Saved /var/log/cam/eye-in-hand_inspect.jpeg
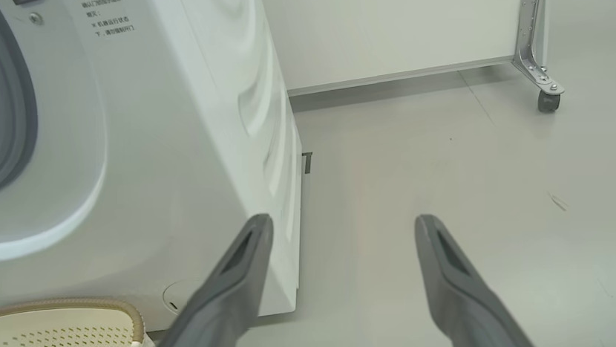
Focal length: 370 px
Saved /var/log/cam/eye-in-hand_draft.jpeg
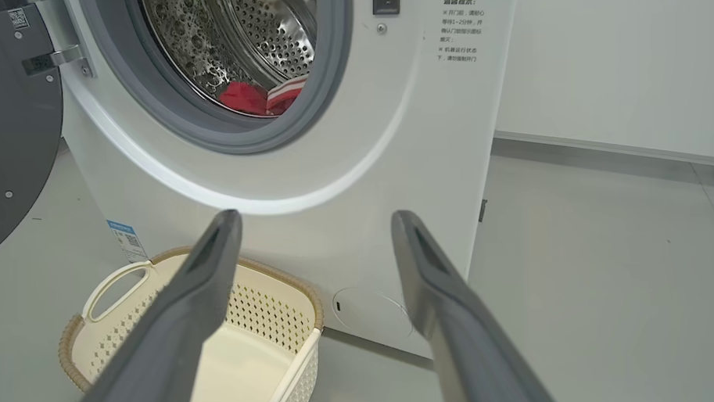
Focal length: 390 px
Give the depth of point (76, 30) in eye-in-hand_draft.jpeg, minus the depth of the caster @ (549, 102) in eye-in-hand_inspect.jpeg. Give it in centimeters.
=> -36.7 centimeters
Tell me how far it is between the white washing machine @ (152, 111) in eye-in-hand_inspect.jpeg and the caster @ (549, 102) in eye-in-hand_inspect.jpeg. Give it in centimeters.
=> 79.9 centimeters
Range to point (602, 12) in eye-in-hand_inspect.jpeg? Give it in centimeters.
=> 116.0 centimeters
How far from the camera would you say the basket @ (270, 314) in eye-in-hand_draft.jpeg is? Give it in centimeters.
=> 52.9 centimeters
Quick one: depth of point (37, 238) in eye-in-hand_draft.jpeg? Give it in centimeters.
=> 75.3 centimeters
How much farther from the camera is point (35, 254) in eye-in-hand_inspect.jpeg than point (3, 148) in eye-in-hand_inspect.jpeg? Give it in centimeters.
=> 6.2 centimeters
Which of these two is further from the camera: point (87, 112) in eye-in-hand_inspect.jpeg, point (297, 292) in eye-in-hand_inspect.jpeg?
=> Point (297, 292) in eye-in-hand_inspect.jpeg
